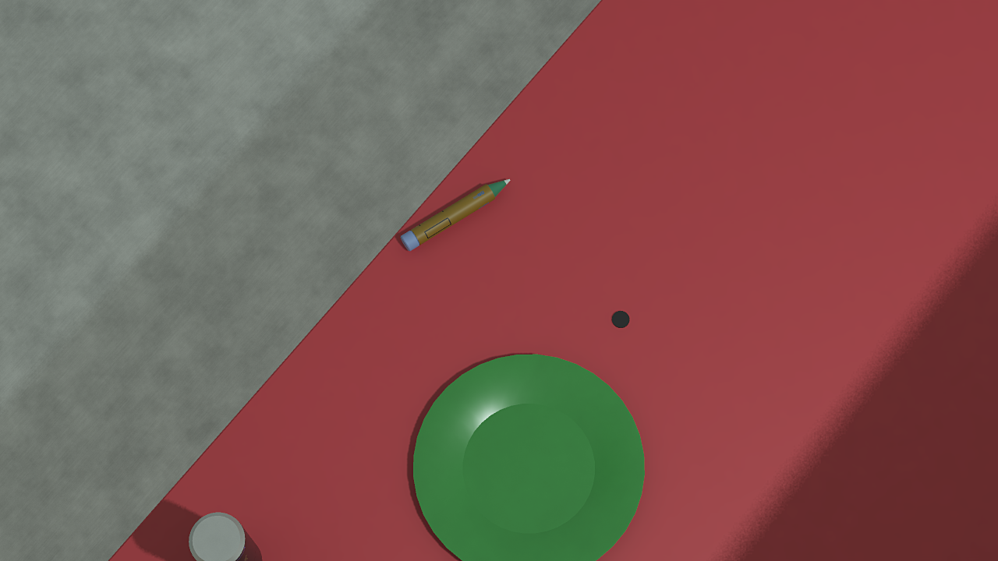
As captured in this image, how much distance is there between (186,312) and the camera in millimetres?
2712

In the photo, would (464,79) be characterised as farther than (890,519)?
Yes

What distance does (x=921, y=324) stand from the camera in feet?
6.550

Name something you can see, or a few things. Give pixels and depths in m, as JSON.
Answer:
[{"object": "coin", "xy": [621, 319], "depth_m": 2.000}]

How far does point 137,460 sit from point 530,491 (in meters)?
0.882

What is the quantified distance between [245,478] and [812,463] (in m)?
0.578

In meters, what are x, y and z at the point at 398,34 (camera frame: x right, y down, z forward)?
(-0.148, -0.364, 2.839)

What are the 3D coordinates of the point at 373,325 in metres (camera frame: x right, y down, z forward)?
(-0.131, 0.047, 2.003)

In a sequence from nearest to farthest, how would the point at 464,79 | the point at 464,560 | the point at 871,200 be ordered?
the point at 464,560 → the point at 871,200 → the point at 464,79

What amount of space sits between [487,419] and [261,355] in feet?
2.602

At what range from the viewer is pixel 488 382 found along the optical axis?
1.971 metres

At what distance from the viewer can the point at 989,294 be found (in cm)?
200.5

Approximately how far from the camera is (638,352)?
1.991 meters

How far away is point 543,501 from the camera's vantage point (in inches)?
76.38

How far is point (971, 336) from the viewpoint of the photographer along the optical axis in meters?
1.992

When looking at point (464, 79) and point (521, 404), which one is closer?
point (521, 404)

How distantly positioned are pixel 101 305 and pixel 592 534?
1054mm

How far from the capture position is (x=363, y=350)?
6.545 feet
